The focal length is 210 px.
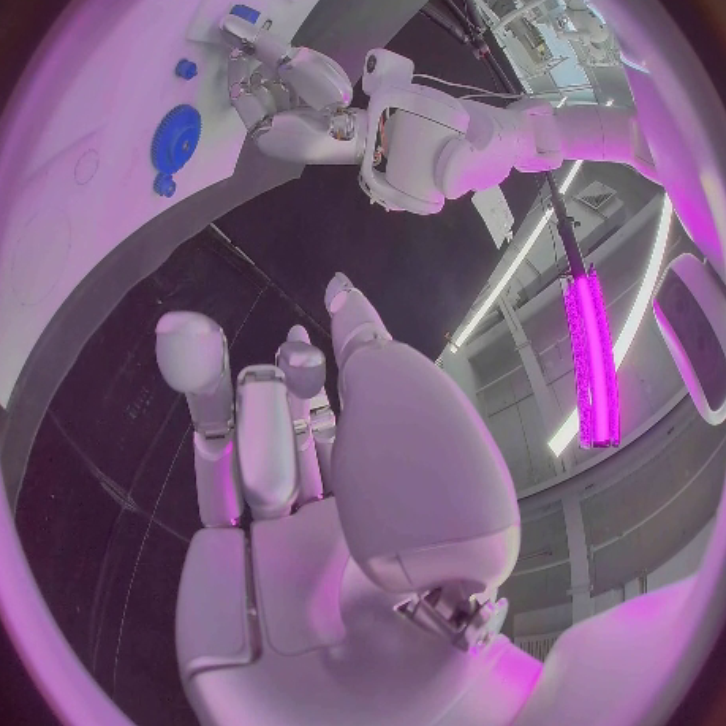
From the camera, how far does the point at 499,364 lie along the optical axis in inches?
102.21

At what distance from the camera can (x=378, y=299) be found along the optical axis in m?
1.044

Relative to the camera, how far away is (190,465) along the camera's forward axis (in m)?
0.518

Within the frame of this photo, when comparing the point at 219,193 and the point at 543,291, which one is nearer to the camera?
the point at 219,193

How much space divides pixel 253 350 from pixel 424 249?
87.1cm

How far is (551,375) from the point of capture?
2.103 m

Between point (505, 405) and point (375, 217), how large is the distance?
261.4cm

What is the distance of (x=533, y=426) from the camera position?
211.6cm

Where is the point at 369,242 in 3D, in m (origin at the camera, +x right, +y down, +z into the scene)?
(0.030, -0.444, 0.926)

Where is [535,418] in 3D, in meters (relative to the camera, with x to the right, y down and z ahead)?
(2.158, 0.545, 2.126)

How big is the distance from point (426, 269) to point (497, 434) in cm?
234.0

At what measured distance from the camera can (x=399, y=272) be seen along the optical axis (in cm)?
101.4

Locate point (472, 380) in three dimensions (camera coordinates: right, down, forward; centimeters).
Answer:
(157.7, 19.7, 284.9)

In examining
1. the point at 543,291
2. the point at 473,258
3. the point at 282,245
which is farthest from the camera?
the point at 543,291

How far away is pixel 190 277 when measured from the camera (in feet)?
2.028

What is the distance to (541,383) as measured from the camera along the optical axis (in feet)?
5.738

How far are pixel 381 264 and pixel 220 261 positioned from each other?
0.725 m

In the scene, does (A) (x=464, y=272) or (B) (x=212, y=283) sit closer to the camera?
(B) (x=212, y=283)

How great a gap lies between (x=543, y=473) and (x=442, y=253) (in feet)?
7.906

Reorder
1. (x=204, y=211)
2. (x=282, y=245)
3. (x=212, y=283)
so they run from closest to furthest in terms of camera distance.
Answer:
1. (x=204, y=211)
2. (x=212, y=283)
3. (x=282, y=245)

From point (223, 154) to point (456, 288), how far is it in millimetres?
1158

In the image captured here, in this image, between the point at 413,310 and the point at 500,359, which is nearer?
the point at 413,310

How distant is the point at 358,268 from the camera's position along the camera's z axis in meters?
0.963
